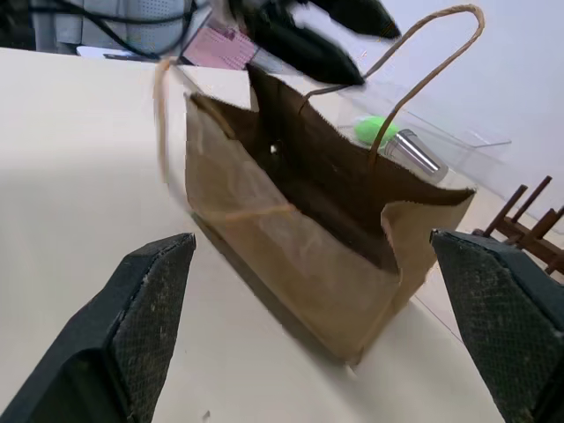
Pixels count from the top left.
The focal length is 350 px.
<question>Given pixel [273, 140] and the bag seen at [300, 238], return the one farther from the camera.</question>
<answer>pixel [273, 140]</answer>
